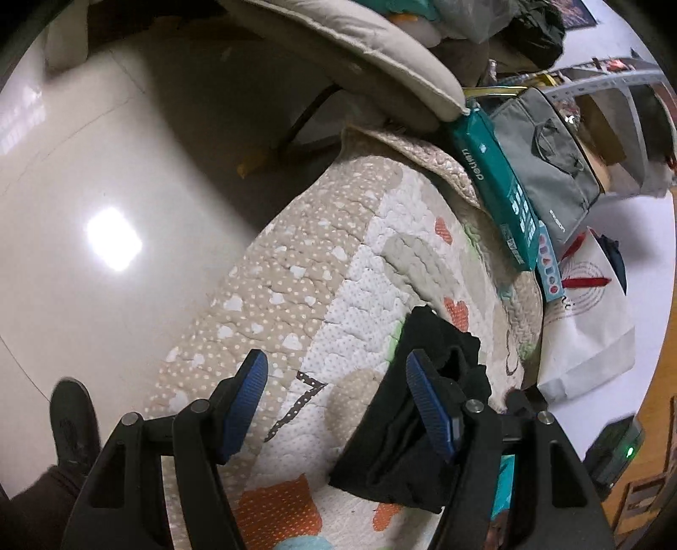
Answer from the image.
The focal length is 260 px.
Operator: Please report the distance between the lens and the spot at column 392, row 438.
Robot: 175 mm
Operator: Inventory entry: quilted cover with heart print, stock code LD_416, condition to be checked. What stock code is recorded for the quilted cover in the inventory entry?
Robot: Stock code LD_416.
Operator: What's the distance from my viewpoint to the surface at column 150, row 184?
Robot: 401 mm
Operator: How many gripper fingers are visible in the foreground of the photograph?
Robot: Two gripper fingers are visible.
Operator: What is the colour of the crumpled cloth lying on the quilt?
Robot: The crumpled cloth is black.
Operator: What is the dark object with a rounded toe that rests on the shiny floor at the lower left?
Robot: It is a shoe.
